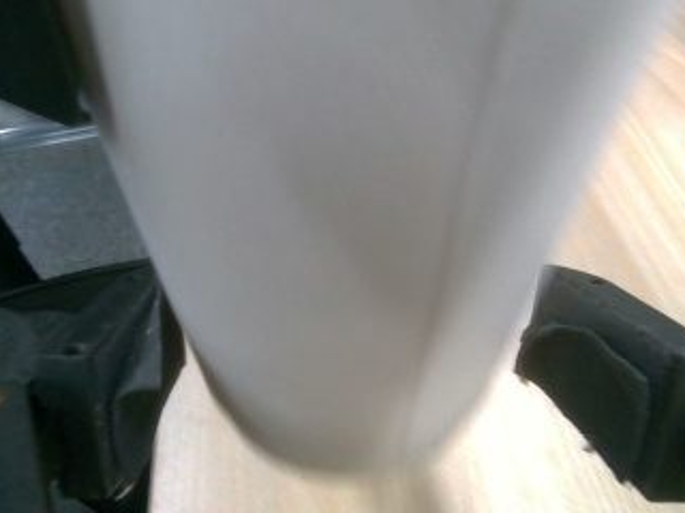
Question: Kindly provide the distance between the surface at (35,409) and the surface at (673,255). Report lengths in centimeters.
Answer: Around 21.7 centimeters.

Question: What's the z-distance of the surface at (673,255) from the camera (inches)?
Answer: About 7.5 inches.

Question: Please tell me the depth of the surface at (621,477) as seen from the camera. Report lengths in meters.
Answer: Maybe 0.075 meters.

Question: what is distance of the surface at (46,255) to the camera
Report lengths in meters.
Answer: About 0.990 meters from the camera.

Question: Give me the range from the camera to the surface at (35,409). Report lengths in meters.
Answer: 0.061 meters, roughly.

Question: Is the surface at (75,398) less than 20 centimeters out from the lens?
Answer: yep

